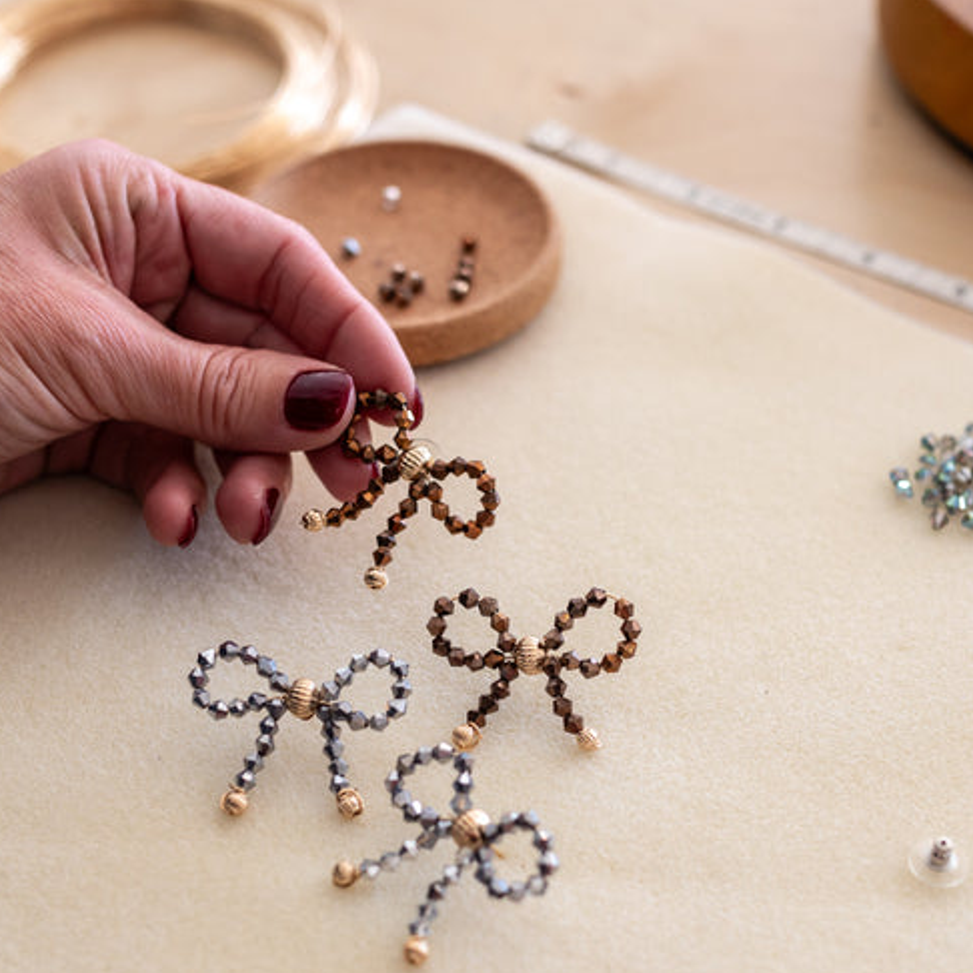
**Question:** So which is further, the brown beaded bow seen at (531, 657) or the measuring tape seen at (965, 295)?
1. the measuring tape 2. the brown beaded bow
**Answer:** 1

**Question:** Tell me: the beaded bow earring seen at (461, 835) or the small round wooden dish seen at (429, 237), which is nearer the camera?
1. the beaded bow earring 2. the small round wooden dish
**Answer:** 1

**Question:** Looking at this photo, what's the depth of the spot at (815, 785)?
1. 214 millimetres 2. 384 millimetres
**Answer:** 2

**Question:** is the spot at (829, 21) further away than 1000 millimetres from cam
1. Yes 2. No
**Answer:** 2

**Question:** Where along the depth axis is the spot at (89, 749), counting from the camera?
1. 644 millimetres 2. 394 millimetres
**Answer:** 2

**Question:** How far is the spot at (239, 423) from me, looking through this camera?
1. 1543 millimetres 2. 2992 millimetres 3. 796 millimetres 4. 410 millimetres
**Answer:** 4

